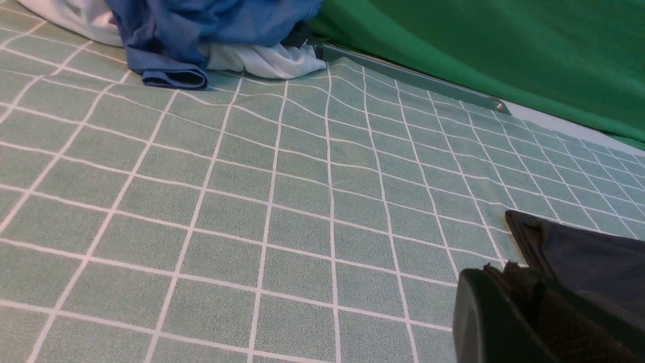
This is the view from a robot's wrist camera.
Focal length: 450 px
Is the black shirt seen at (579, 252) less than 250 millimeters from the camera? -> Nope
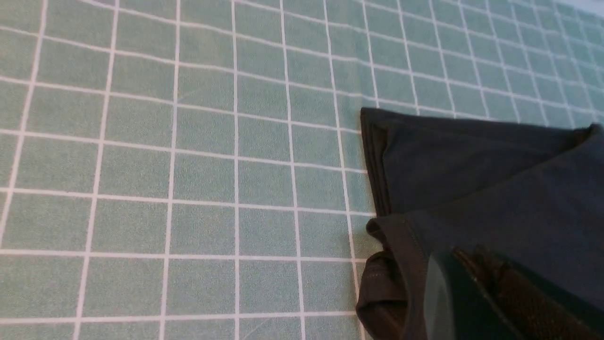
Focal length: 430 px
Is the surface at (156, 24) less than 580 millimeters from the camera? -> Yep
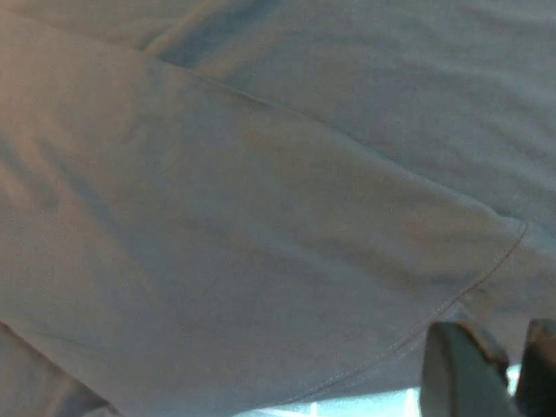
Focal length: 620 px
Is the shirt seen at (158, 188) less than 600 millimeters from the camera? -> Yep
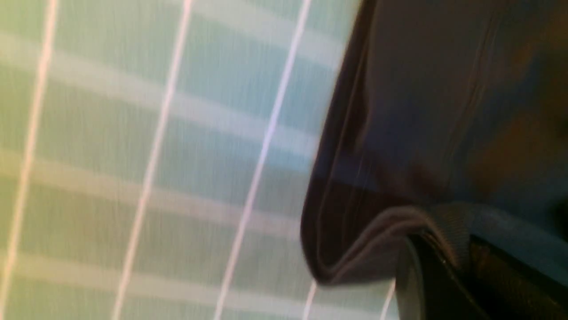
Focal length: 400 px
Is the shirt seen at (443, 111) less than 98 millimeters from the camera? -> Nope
